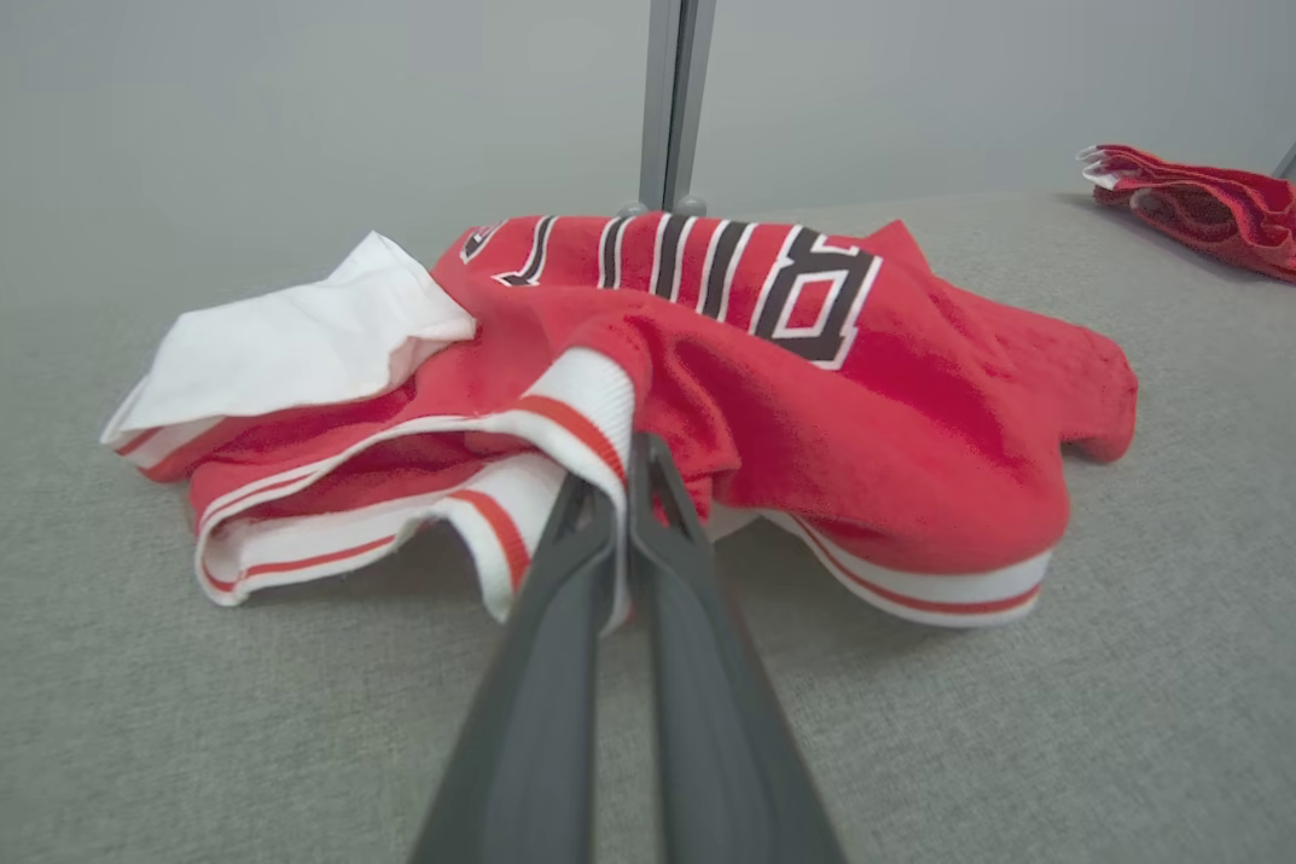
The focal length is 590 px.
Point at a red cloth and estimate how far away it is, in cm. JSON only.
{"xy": [1253, 216], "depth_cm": 33.5}
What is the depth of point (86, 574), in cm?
17.6
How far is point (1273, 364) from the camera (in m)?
0.30
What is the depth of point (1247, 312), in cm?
33.3
